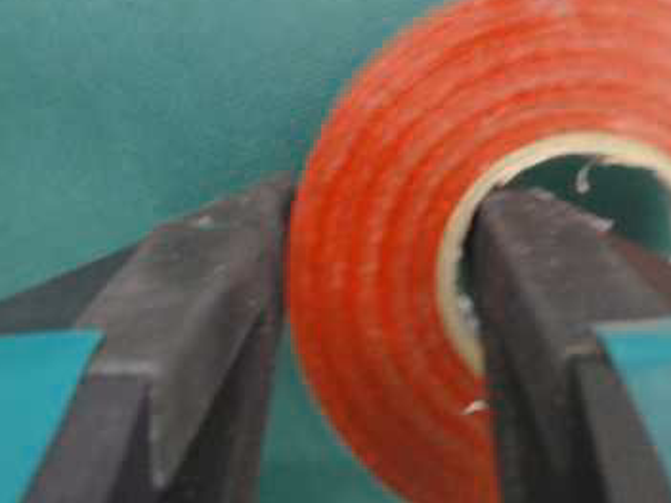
The camera is separated from point (130, 144) by 19.0 cm.
Between point (148, 87) and point (626, 383), the one that comes first in depth is point (626, 383).
The distance between the lens and point (614, 0) is 13.2 cm.
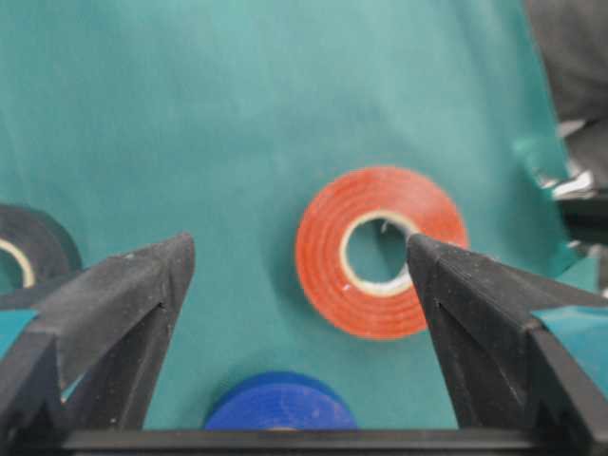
The camera is separated from point (73, 278) by 12.0 cm.
Between point (587, 415) and point (218, 72), the one that comes first in depth is point (587, 415).
The distance between the lens and point (349, 148) is 28.4 cm.
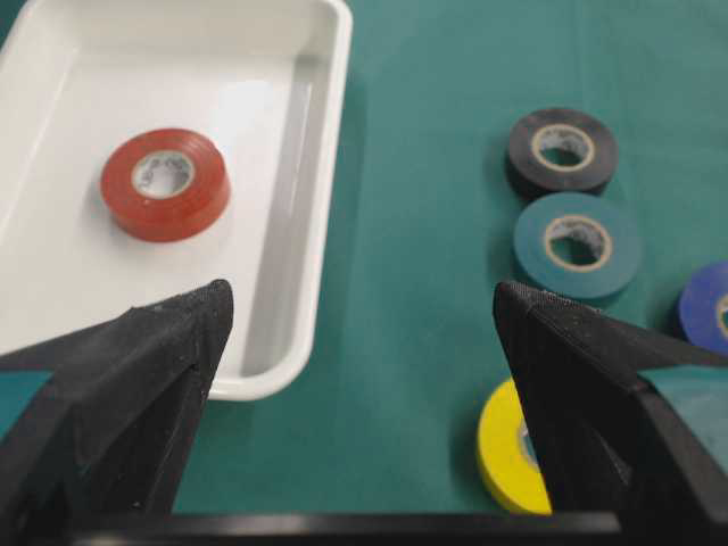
The camera is separated from point (419, 319) by 39.8 cm.
Between point (711, 375) and point (198, 234), the one that comes first in depth is point (711, 375).
The distance between the lens and point (319, 247) is 37.5 cm.
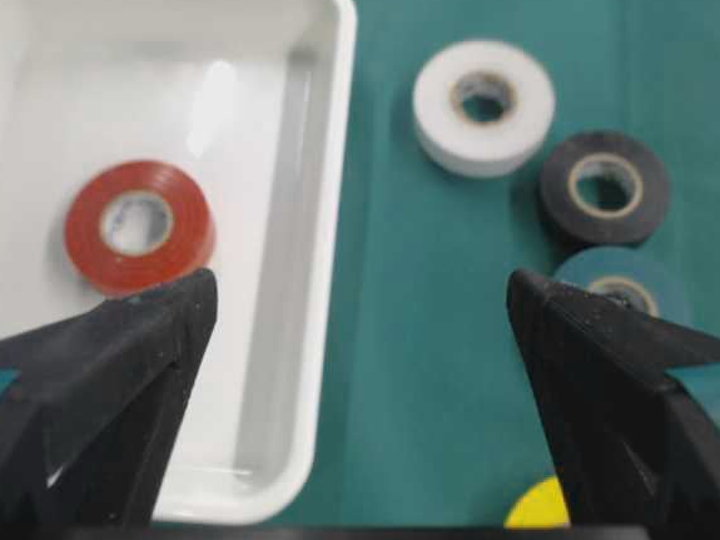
The camera is separated from point (284, 123) by 45.6 cm.
Between point (103, 444) and point (243, 63), the one that comes first in depth is point (103, 444).
The distance between the lens and point (437, 213) is 43.3 cm.
